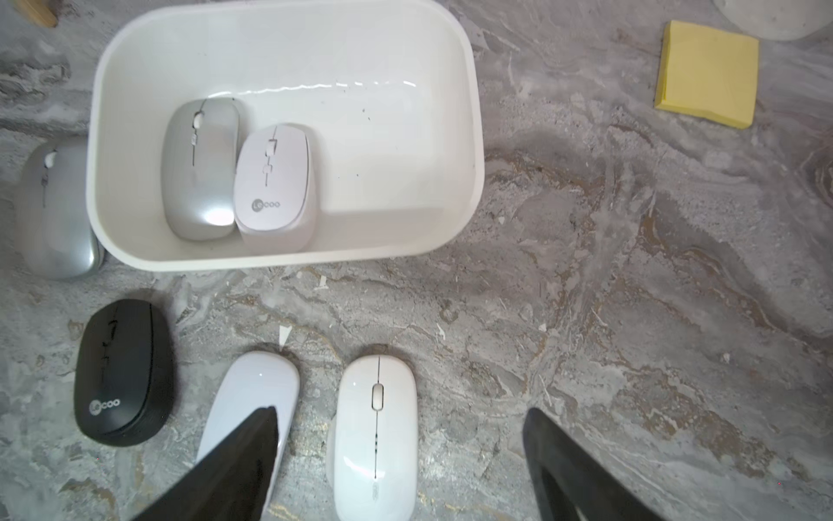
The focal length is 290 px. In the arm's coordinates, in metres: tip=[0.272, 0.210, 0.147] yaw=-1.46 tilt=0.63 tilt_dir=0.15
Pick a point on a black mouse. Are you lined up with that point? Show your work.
Black mouse: pixel (123, 373)
Spot straight below the gripper: (406, 356)
Gap right in the image ≈ -0.197 m
Gap up in the image ≈ -0.009 m
Image right, in the arm's axes = (cos(yaw), sin(yaw)) = (cos(-1.46), sin(-1.46)) = (0.111, -0.994)
Image up, in the arm's axes = (-sin(yaw), cos(yaw)) = (0.994, 0.111)
Move = gap right * image right + gap up * image up = -0.197 * (0.111, -0.994) + (-0.009) * (0.994, 0.111) = (-0.031, 0.195) m
Goal = tip + move = (0.272, 0.210) + (-0.031, 0.195) = (0.241, 0.405) m
Distance to move = sqrt((-0.031)^2 + 0.195^2) = 0.197 m
Lined up (within 0.02 m)? 0.197 >= 0.02, so no
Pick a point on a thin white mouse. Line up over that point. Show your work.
Thin white mouse: pixel (256, 383)
Spot straight below the gripper: (406, 356)
Gap right in the image ≈ -0.109 m
Gap up in the image ≈ -0.017 m
Image right, in the arm's axes = (cos(yaw), sin(yaw)) = (cos(-1.46), sin(-1.46)) = (0.111, -0.994)
Image up, in the arm's axes = (-sin(yaw), cos(yaw)) = (0.994, 0.111)
Move = gap right * image right + gap up * image up = -0.109 * (0.111, -0.994) + (-0.017) * (0.994, 0.111) = (-0.029, 0.106) m
Goal = tip + move = (0.272, 0.210) + (-0.029, 0.106) = (0.243, 0.316) m
Distance to move = sqrt((-0.029)^2 + 0.106^2) = 0.110 m
Lined up to begin with (within 0.02 m)? 0.110 >= 0.02, so no
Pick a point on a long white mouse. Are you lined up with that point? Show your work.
Long white mouse: pixel (377, 433)
Spot straight below the gripper: (406, 356)
Gap right in the image ≈ -0.019 m
Gap up in the image ≈ -0.043 m
Image right, in the arm's axes = (cos(yaw), sin(yaw)) = (cos(-1.46), sin(-1.46)) = (0.111, -0.994)
Image up, in the arm's axes = (-sin(yaw), cos(yaw)) = (0.994, 0.111)
Move = gap right * image right + gap up * image up = -0.019 * (0.111, -0.994) + (-0.043) * (0.994, 0.111) = (-0.045, 0.014) m
Goal = tip + move = (0.272, 0.210) + (-0.045, 0.014) = (0.227, 0.224) m
Distance to move = sqrt((-0.045)^2 + 0.014^2) = 0.047 m
Lined up (within 0.02 m)? 0.047 >= 0.02, so no
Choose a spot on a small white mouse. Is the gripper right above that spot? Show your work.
Small white mouse: pixel (272, 179)
Spot straight below the gripper: (406, 356)
Gap right in the image ≈ -0.099 m
Gap up in the image ≈ 0.121 m
Image right, in the arm's axes = (cos(yaw), sin(yaw)) = (cos(-1.46), sin(-1.46)) = (0.111, -0.994)
Image up, in the arm's axes = (-sin(yaw), cos(yaw)) = (0.994, 0.111)
Move = gap right * image right + gap up * image up = -0.099 * (0.111, -0.994) + 0.121 * (0.994, 0.111) = (0.109, 0.112) m
Goal = tip + move = (0.272, 0.210) + (0.109, 0.112) = (0.381, 0.322) m
Distance to move = sqrt(0.109^2 + 0.112^2) = 0.156 m
Lined up (within 0.02 m)? 0.156 >= 0.02, so no
